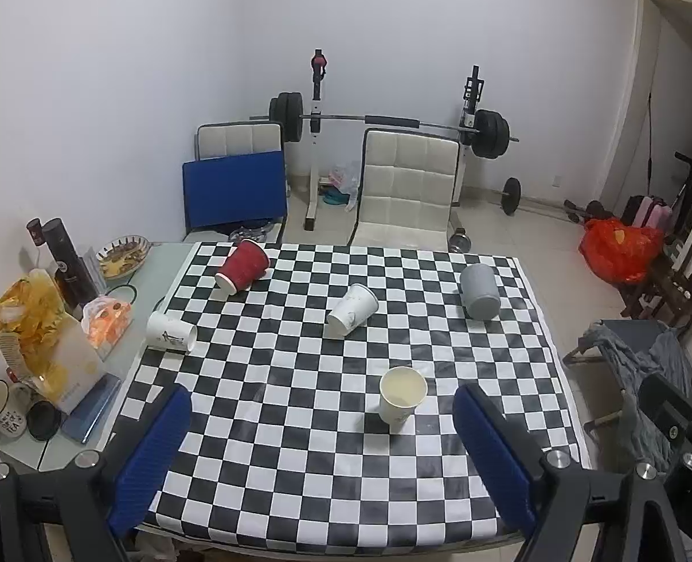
Query: Judging from the image, how far is the surface at (598, 151) from the surface at (492, 469)?
A. 339 centimeters
B. 590 centimeters
Result: A
Query: Judging from the image, how far is the surface at (565, 118) from the surface at (230, 86)?
A. 492 centimeters
B. 250 centimeters
C. 127 centimeters
D. 969 centimeters
Result: B
Query: Judging from the image, how far is the surface at (461, 179) from the surface at (264, 139)?
A. 146 centimeters
B. 96 centimeters
Result: A
Query: I'd like the distance from the camera to the surface at (492, 469).
A. 9 centimeters
B. 15 centimeters
C. 5 centimeters
Result: A
